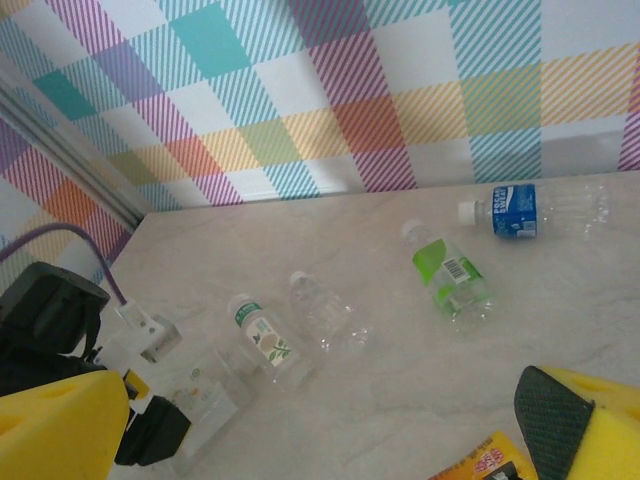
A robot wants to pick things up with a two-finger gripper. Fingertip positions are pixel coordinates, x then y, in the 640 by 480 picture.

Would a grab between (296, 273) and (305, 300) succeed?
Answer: Yes

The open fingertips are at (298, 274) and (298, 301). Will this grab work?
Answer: Yes

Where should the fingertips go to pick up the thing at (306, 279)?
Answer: [[282, 292], [323, 278]]

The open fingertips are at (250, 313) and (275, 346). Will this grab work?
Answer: No

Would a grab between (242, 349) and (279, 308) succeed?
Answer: Yes

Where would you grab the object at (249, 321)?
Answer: [[246, 352], [285, 316]]

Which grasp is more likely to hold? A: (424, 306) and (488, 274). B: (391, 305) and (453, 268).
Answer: A

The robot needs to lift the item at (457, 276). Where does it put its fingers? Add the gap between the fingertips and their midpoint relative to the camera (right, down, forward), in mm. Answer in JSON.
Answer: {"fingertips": [[422, 300], [482, 270]], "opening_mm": 77, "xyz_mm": [161, 52, 461]}

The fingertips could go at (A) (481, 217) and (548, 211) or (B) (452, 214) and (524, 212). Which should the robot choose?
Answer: A

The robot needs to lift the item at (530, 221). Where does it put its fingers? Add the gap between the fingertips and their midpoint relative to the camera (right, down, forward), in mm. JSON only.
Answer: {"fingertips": [[483, 216], [546, 213]], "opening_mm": 69, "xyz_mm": [245, -32, 481]}

